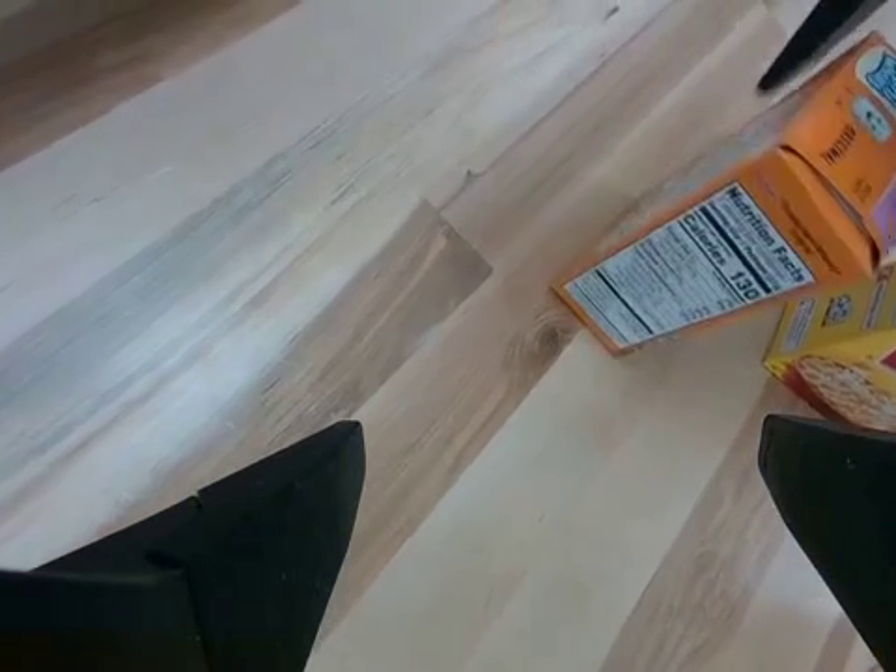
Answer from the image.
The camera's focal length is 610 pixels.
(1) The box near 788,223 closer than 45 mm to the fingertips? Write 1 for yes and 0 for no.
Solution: 0
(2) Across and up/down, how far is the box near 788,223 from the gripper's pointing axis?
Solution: 67 mm right, 29 mm up
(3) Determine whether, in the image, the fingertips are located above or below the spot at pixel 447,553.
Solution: above
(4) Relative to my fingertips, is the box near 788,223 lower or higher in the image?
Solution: higher
